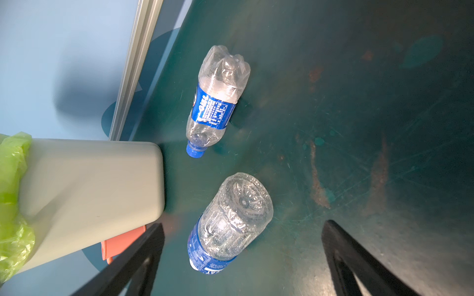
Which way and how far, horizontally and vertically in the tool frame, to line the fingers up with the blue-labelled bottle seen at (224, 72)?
13 mm to the left and 62 mm up
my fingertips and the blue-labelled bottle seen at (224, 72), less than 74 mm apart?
No
